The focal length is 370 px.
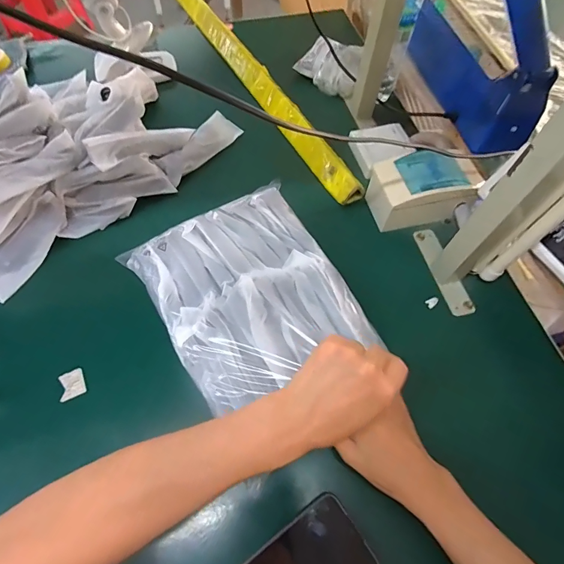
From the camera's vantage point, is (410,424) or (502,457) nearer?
(410,424)

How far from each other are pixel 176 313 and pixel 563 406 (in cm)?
55.4

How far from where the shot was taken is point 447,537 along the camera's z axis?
33.1cm

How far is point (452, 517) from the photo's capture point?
0.34 meters

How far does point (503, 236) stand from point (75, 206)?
538 mm

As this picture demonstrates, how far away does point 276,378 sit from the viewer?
35.0cm

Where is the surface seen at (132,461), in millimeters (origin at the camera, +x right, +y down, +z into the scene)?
(-104, 124, 256)

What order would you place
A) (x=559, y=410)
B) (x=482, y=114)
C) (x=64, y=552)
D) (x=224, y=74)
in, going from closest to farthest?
(x=64, y=552)
(x=482, y=114)
(x=559, y=410)
(x=224, y=74)

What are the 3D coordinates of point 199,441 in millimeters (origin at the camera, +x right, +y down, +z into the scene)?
(-60, 114, 266)

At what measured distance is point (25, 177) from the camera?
0.44 m

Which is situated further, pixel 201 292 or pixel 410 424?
pixel 201 292

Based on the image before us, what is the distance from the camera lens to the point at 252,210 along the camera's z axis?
0.46 metres

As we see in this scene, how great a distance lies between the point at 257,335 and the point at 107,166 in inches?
12.48

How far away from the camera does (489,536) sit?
32.3cm

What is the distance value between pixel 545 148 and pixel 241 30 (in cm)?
69.4

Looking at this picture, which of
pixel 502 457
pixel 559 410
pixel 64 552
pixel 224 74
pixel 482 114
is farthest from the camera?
pixel 224 74

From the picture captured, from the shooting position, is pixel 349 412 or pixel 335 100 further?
pixel 335 100

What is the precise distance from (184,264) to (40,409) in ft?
2.04

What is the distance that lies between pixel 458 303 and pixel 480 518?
234mm

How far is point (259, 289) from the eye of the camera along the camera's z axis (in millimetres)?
399

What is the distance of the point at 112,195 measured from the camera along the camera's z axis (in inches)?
19.69

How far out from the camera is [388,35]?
505 mm

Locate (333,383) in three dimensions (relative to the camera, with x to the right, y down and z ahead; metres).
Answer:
(0.040, 0.080, 0.293)
